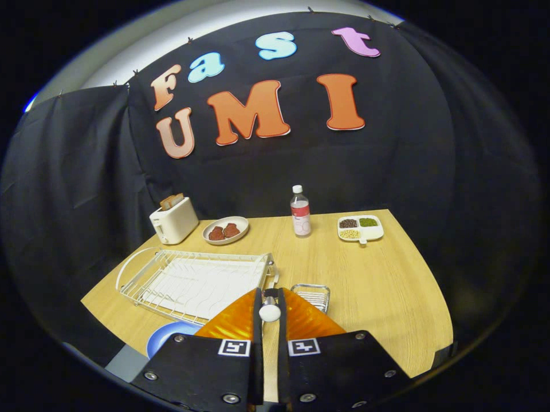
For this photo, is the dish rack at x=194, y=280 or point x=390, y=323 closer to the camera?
point x=390, y=323

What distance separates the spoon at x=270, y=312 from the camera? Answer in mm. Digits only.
94

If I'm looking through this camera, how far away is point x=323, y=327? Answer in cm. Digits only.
7.8

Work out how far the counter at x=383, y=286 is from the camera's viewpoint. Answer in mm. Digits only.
333

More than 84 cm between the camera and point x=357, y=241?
No.

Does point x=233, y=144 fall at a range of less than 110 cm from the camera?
Yes.

